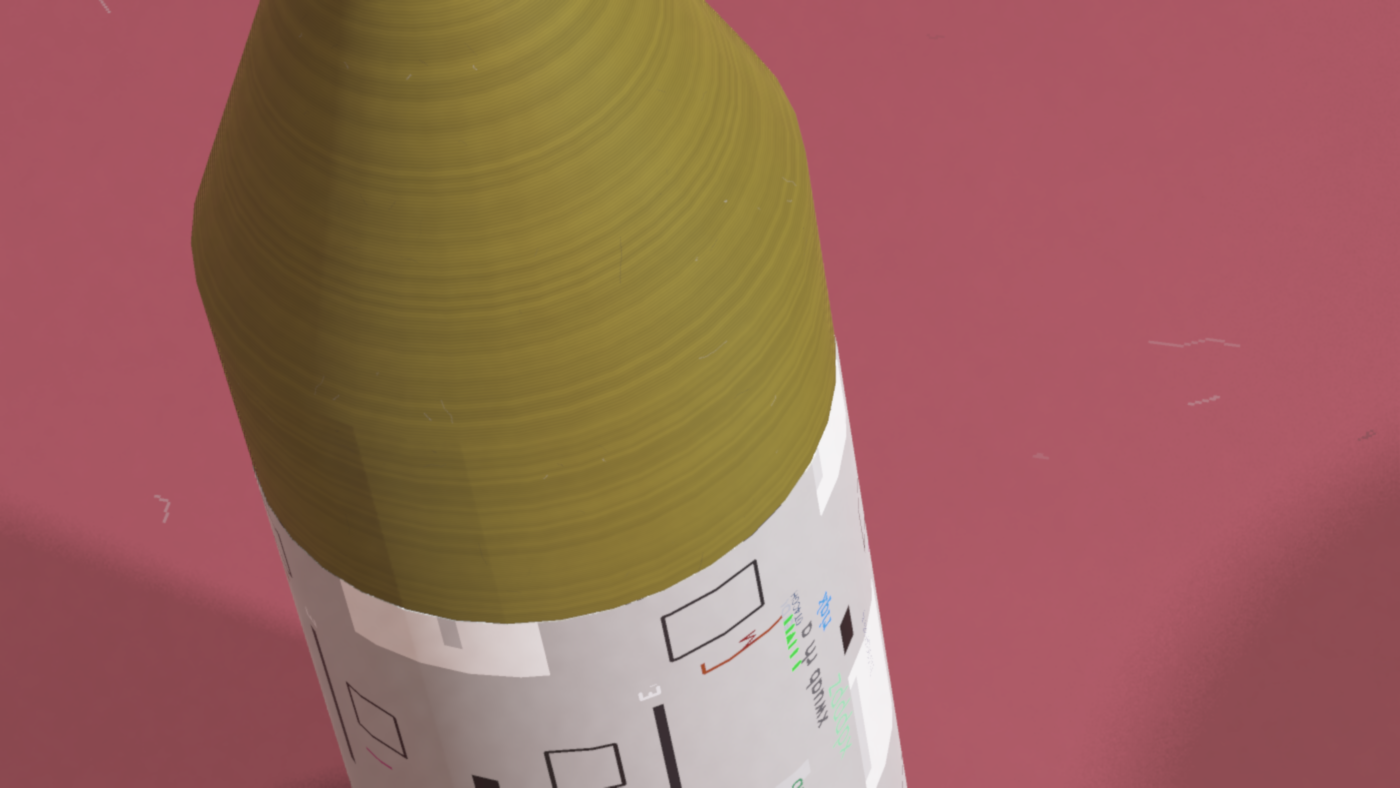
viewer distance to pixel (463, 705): 61.7 centimetres
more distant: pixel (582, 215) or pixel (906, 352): Pixel (906, 352)
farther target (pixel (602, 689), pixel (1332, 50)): Pixel (1332, 50)
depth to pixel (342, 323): 57.1 centimetres
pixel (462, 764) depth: 62.8 centimetres
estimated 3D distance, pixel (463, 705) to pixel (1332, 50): 28.8 centimetres
